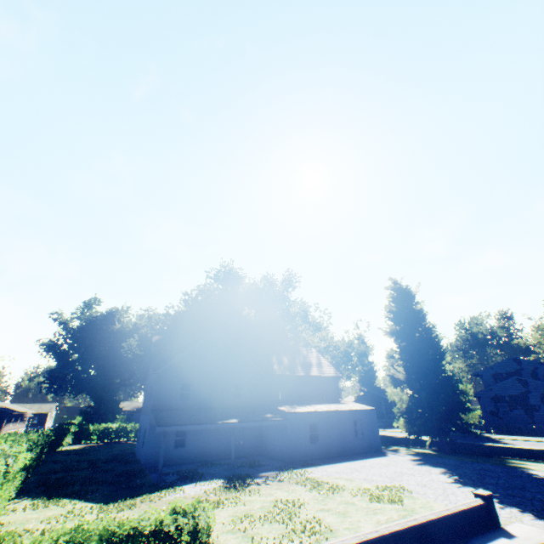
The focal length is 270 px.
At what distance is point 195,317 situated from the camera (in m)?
42.8

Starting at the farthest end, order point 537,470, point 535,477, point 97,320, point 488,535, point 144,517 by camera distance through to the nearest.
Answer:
point 97,320 → point 537,470 → point 535,477 → point 488,535 → point 144,517

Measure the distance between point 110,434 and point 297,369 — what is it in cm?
3167

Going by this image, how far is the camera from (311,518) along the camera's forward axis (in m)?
10.4

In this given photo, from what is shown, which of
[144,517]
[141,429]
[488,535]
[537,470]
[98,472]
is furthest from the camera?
[141,429]

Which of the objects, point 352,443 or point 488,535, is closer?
point 488,535

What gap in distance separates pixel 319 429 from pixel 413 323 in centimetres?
1352

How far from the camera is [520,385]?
117 feet

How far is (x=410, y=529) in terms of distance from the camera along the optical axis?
759 cm

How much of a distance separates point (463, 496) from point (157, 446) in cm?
2062

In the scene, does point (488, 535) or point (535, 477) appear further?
point (535, 477)

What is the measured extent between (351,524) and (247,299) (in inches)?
1443

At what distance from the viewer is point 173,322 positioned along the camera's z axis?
41.9 meters

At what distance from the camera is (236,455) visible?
79.5 feet

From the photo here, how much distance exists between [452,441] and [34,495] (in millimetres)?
29547

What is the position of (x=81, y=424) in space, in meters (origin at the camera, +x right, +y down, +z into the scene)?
(-29.51, 23.59, 42.06)

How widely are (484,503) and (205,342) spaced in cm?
2256

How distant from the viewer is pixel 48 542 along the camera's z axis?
5.04 meters

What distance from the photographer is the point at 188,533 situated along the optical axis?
5.89 metres

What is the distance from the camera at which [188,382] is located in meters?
24.8

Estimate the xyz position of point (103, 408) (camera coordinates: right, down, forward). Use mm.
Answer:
(-35959, 29075, 57969)

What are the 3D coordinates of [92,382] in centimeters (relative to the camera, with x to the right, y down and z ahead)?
(-3980, 2456, 6022)

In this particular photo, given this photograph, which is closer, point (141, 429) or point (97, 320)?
point (141, 429)
